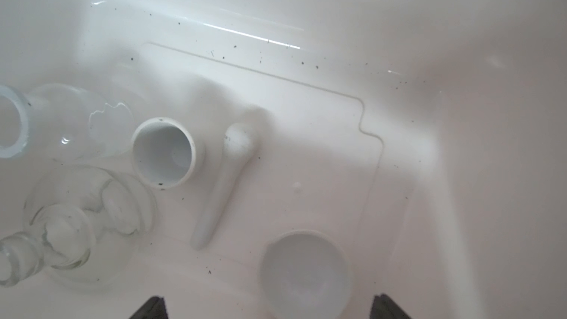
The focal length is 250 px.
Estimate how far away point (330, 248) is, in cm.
16.4
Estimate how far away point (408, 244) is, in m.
0.172
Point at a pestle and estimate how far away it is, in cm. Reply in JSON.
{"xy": [240, 135], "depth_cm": 17.1}
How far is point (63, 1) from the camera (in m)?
0.178
